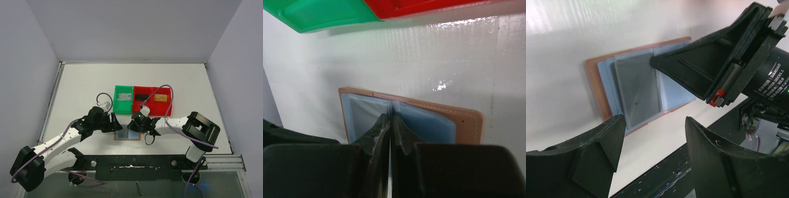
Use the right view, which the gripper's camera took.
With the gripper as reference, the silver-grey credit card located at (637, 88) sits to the left.
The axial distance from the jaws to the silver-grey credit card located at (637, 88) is 5.7 cm.
